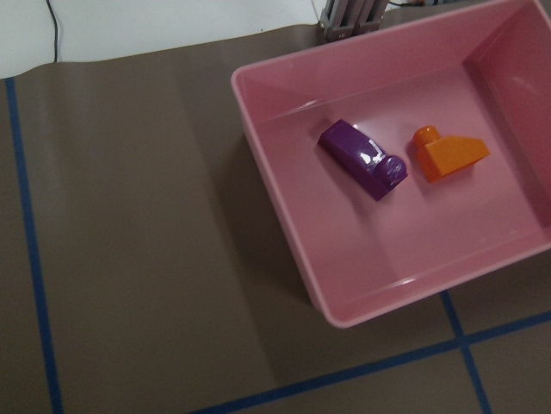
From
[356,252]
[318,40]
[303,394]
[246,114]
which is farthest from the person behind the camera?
[318,40]

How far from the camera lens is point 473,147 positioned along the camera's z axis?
16.87 inches

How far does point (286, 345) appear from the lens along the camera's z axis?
398mm

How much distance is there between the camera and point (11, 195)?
0.415 metres

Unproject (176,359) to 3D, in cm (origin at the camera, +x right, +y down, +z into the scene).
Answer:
(-9.7, 14.5, 38.8)

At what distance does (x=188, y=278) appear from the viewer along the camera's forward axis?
0.407 meters

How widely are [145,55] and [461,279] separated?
0.408 metres

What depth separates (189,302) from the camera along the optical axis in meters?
0.401

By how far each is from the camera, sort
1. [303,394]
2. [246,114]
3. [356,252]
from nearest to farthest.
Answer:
[246,114], [303,394], [356,252]

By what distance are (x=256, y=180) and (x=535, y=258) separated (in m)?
0.317

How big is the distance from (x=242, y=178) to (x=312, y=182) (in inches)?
3.01

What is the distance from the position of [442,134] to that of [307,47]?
19.0cm

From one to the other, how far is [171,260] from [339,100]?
26.1 cm

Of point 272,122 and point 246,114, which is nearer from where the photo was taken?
point 246,114

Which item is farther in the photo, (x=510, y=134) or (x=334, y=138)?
(x=510, y=134)

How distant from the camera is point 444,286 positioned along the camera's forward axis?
0.325m

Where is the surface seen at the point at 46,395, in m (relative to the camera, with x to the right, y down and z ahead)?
(-0.215, 0.174, 0.373)

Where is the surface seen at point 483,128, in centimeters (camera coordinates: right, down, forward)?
(24.4, -9.4, 47.1)

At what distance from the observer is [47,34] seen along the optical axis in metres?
0.582

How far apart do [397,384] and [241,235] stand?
0.704 ft

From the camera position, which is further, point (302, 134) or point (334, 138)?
point (302, 134)

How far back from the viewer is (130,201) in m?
0.422

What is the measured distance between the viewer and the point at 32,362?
0.379 meters
